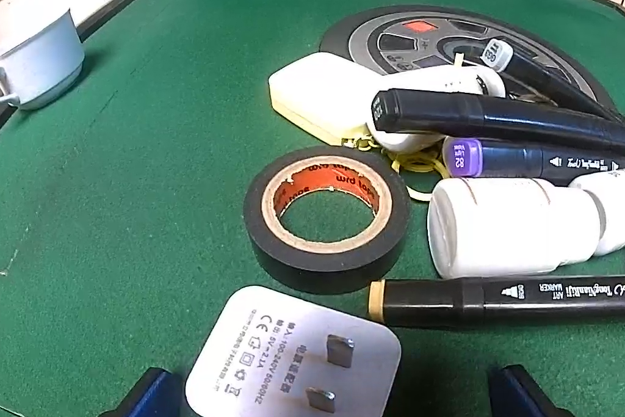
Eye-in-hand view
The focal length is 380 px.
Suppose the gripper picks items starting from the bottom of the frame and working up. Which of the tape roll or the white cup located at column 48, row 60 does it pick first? the tape roll
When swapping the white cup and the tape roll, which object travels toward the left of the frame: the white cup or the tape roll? the tape roll
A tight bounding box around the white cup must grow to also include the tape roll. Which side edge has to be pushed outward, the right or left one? right
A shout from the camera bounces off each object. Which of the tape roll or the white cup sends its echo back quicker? the tape roll
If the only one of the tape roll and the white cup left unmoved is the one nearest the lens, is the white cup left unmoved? no
